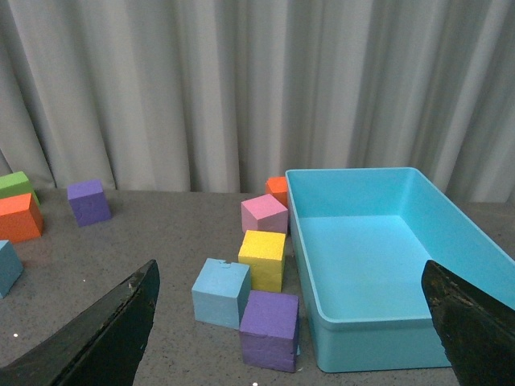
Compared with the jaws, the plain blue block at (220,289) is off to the left.
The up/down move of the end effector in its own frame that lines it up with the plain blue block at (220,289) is 22.4 centimetres down.
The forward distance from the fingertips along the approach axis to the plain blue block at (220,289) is 20.5 centimetres.
